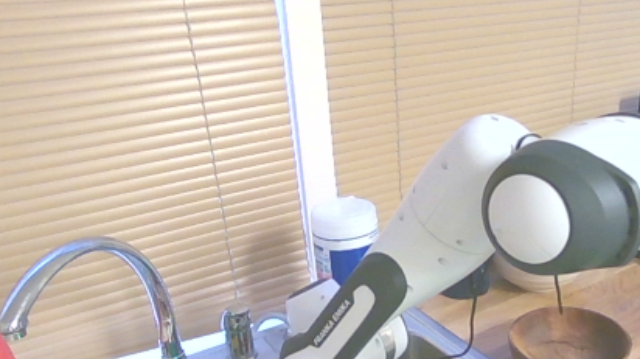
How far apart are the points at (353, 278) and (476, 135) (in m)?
0.20
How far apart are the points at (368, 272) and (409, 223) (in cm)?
6.6
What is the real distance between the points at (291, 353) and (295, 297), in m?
0.12
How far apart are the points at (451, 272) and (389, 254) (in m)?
0.07
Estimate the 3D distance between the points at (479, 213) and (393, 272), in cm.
10.8
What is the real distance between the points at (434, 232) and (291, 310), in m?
0.32
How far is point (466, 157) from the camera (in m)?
0.55
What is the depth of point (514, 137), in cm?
54.4
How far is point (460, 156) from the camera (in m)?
0.56
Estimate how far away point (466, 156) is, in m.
0.55
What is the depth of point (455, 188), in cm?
56.3
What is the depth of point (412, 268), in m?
0.61
